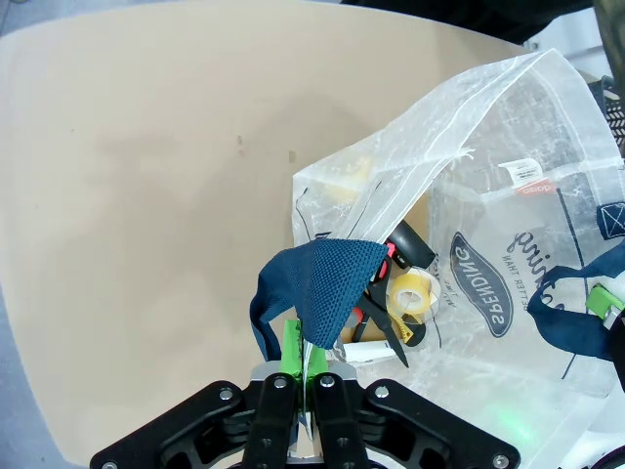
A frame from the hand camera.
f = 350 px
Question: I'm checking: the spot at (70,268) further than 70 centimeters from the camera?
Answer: nope

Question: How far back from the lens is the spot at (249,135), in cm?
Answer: 38.1 centimeters

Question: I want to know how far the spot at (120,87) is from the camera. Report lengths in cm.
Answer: 33.8 centimeters

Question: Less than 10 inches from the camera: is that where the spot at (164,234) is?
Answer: nope

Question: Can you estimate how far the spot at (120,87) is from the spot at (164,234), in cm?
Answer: 17.8 centimeters

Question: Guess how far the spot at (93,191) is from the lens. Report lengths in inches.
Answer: 13.5 inches

